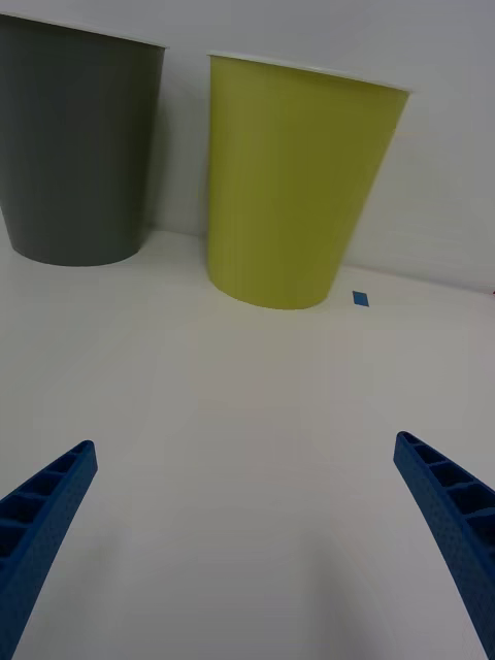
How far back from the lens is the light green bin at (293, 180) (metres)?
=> 0.375
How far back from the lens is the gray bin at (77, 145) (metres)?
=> 0.392
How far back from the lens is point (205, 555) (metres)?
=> 0.216
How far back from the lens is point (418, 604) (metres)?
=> 0.212
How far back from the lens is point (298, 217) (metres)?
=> 0.396
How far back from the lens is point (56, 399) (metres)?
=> 0.292
